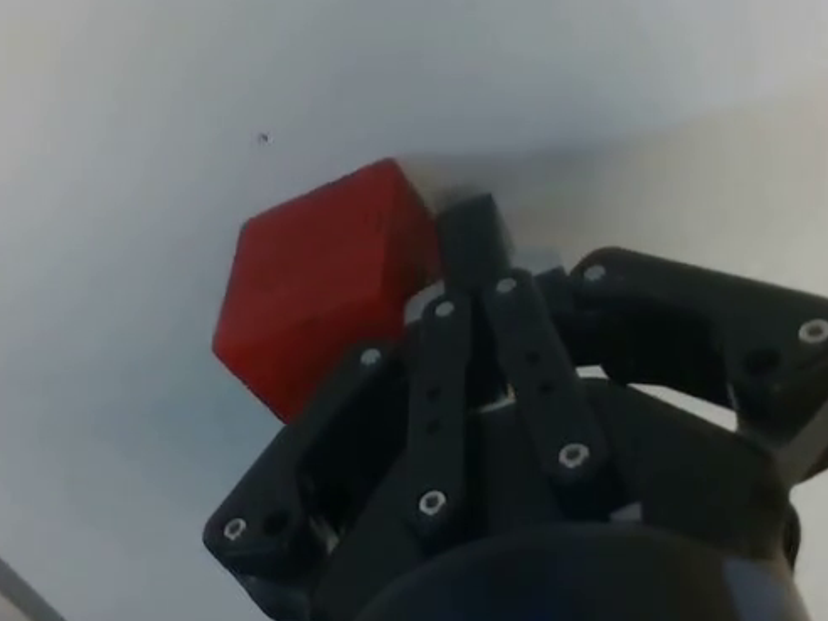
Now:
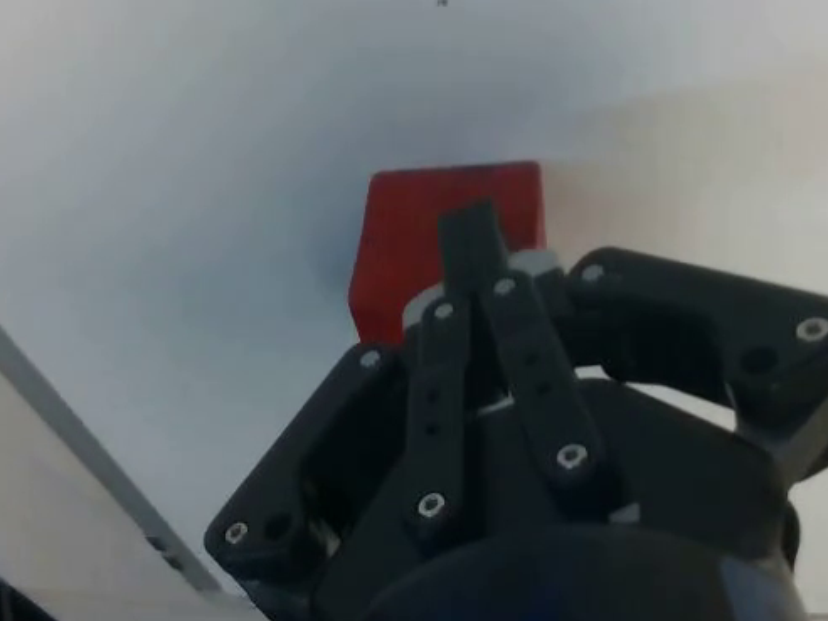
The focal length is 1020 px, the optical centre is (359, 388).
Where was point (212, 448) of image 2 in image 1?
[122, 565]
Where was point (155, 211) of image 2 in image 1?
[33, 338]
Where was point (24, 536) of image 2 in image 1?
out of view
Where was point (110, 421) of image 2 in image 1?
[16, 543]
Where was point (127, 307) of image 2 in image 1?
[17, 431]
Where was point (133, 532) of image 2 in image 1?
out of view
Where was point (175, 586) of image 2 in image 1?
out of view
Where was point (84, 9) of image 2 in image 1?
out of view
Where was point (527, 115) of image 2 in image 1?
hidden
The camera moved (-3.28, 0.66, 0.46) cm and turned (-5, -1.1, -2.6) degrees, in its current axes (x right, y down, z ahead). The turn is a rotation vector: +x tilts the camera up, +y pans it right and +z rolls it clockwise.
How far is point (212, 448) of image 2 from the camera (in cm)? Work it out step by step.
Same point in image 1: (122, 565)
Lens distortion: small
With the camera's turn undone = (122, 565) rotated by (5, 1.1, 2.6) degrees = (139, 464)
Disparity in x = 139 - 212 = -73 px
Pixels from centre = 139 - 359 = -220 px
Depth = (focal length * move right - pixels from centre * move ahead) / disparity = (1020 * (-3.28) - (-220) * 0.46) / (-73) = (-3345.6 - (-101.2)) / (-73) = -3244.4 / (-73) = 44.4 cm
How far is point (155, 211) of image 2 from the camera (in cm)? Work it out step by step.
Same point in image 1: (33, 338)
Lens distortion: small
With the camera's turn undone = (33, 338) rotated by (5, 1.1, 2.6) degrees = (56, 234)
Disparity in x = 56 - 155 = -99 px
Pixels from centre = 56 - 359 = -303 px
Depth = (focal length * move right - pixels from centre * move ahead) / disparity = (1020 * (-3.28) - (-303) * 0.46) / (-99) = (-3345.6 - (-139.38)) / (-99) = -3206.22 / (-99) = 32.4 cm
